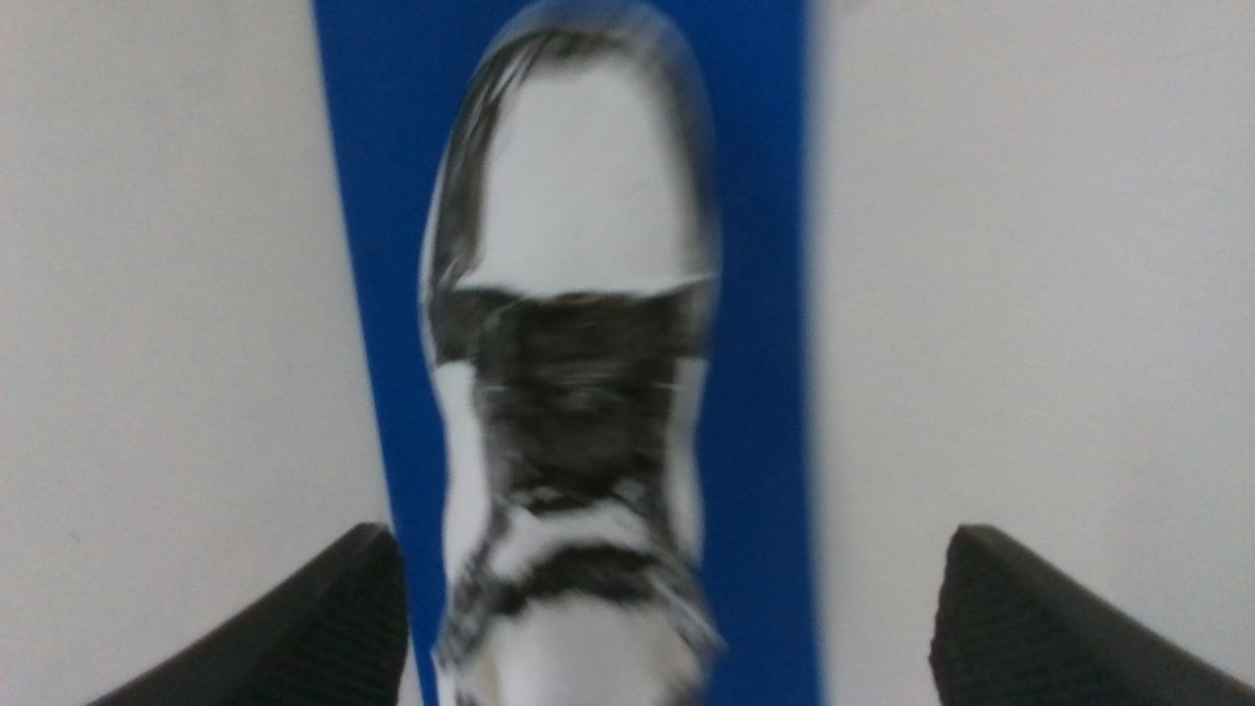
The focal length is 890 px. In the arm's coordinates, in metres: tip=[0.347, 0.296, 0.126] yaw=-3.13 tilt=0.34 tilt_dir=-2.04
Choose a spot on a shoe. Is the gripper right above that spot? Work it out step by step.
Shoe: pixel (569, 353)
Spot straight below the gripper: (624, 510)
Offset right in the picture ≈ -0.011 m
Offset up in the picture ≈ 0.028 m
Picture right, in the arm's axes = (cos(yaw), sin(yaw)) = (cos(-3.13), sin(-3.13)) = (-1.000, -0.012)
Picture up, in the arm's axes = (-sin(yaw), cos(yaw)) = (0.012, -1.000)
Move = offset right × picture right + offset up × picture up = -0.011 × (-1.000, -0.012) + 0.028 × (0.012, -1.000) = (0.011, -0.028) m
Goal = tip + move = (0.347, 0.296) + (0.011, -0.028) = (0.358, 0.268) m
Length of the move = √(0.011² + (-0.028)²) = 0.030 m
Lined up (within 0.02 m)? 0.030 ≥ 0.02, so no
